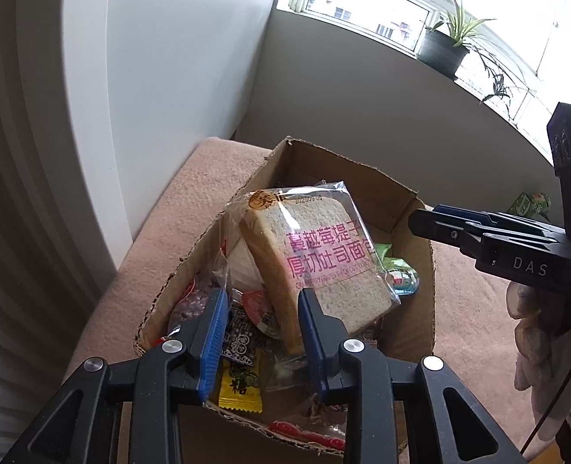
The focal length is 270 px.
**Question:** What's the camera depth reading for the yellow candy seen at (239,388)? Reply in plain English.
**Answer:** Somewhere near 0.151 meters.

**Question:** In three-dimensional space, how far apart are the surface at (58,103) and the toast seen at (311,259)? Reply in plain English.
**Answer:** ~0.168 meters

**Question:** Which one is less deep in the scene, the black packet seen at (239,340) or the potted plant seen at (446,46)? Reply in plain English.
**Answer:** It's the black packet.

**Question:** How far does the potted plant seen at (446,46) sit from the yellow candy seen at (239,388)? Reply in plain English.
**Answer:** Around 0.859 meters, point to point.

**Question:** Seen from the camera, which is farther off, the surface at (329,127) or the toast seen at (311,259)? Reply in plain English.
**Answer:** My answer is the surface at (329,127).

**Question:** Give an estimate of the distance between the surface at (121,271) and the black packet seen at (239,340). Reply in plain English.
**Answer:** Straight line: 0.117 meters.

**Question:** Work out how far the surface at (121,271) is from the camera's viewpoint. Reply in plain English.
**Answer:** The depth is 0.192 meters.

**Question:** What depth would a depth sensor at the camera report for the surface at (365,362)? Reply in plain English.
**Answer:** Maybe 0.069 meters.

